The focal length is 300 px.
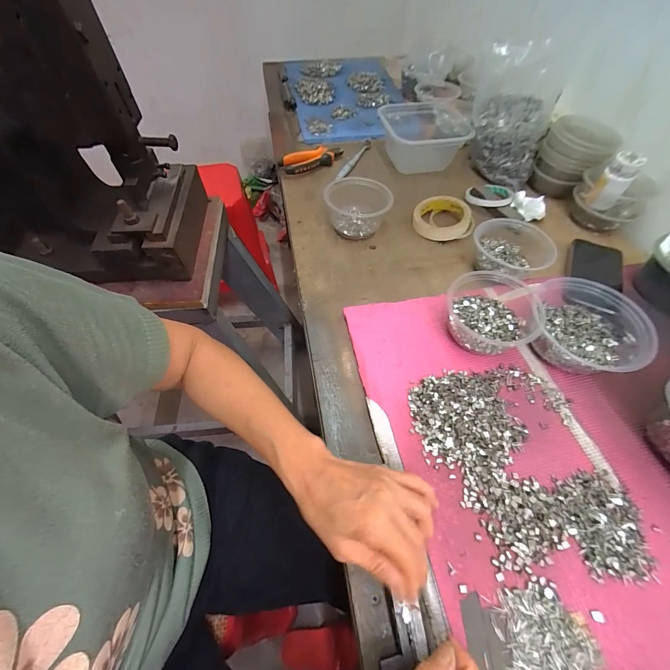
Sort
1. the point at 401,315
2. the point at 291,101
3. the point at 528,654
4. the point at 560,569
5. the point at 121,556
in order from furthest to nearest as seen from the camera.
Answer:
the point at 291,101 → the point at 401,315 → the point at 560,569 → the point at 528,654 → the point at 121,556

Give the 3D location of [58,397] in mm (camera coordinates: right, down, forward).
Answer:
(-181, 41, 198)

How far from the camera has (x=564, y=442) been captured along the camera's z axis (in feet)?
1.136

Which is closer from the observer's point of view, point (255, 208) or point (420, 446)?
point (420, 446)

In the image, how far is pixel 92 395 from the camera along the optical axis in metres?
0.233

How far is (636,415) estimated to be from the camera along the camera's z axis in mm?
362

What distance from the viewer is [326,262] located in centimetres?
51.1

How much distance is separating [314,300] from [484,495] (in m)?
0.327

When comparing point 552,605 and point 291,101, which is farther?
point 291,101

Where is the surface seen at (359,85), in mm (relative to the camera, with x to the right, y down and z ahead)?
(71, -730, 882)

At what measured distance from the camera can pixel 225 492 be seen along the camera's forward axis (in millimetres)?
478

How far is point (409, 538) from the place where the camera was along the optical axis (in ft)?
0.812

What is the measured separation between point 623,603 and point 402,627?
0.668 feet

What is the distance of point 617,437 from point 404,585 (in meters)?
0.307

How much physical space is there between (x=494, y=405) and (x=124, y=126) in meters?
0.612

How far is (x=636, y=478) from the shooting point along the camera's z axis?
0.326 m

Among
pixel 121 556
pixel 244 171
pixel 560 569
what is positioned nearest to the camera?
pixel 121 556

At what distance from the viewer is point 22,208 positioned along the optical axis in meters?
0.458

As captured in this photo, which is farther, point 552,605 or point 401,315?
point 401,315

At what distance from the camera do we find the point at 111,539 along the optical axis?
21.8 centimetres

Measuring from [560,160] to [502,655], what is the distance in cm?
74.6

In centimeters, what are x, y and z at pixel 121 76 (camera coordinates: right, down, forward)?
(-28.2, -34.1, 39.9)

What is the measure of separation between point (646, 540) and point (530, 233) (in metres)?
0.466
